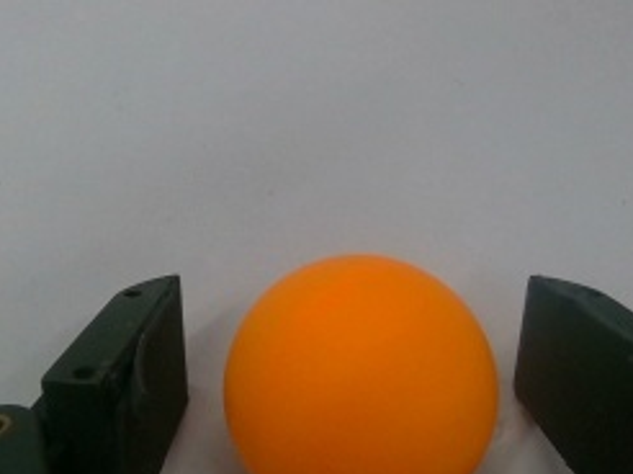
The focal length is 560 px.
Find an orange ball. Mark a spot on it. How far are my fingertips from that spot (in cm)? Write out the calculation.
Where the fingertips would meet: at (346, 319), depth ≈ 11.2 cm
Orange ball: at (361, 372), depth ≈ 7.1 cm
Ahead = object depth − fingertip depth = 7.1 − 11.2 = -4.1 cm
Right of the fingertips ≈ -0.2 cm
Down from the fingertips ≈ 0.6 cm
Total distance = √(ahead² + right² + down²) = √((-4.1)² + (-0.2)² + 0.6²) = 4.1 cm
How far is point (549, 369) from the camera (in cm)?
8.5
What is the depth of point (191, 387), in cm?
10.8
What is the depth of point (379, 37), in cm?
15.7
